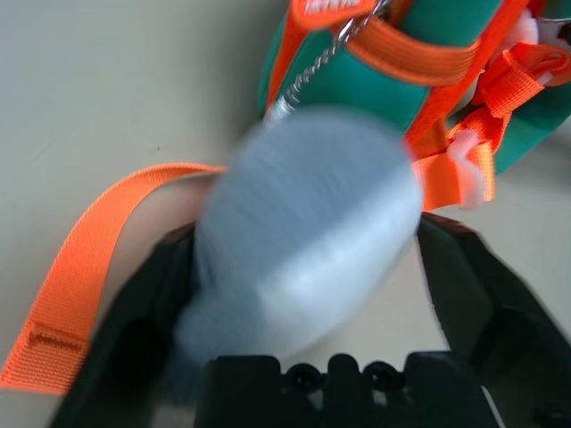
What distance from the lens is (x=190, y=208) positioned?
180 millimetres

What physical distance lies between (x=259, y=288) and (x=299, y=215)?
0.022 meters

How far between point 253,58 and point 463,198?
0.496ft

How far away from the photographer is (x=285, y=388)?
0.206 feet

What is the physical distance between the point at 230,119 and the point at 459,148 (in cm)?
12.5

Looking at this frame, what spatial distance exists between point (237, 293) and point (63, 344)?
0.083m

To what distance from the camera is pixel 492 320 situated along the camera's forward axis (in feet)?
0.253

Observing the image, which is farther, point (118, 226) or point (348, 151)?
point (118, 226)

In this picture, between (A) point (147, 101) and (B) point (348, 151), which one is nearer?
(B) point (348, 151)

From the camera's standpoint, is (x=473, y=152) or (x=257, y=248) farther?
(x=473, y=152)

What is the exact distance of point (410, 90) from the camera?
4.84 inches

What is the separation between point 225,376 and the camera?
0.215 feet

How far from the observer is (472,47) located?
0.379ft

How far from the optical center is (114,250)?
15.9cm

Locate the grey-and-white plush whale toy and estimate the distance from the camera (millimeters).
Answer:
(303, 240), 91 millimeters

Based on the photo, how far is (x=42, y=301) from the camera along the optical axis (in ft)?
0.416

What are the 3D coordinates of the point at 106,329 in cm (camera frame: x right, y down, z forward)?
(-3.8, 2.4, 7.4)

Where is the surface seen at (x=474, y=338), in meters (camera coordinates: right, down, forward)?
(0.045, 0.029, 0.083)
